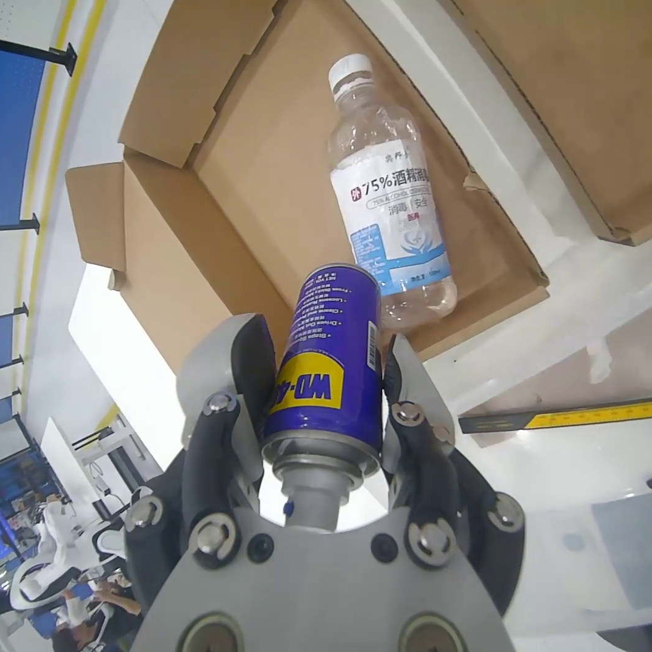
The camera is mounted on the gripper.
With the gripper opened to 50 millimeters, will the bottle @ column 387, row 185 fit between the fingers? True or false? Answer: false
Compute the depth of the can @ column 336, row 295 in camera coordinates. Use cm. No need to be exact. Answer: 13 centimeters
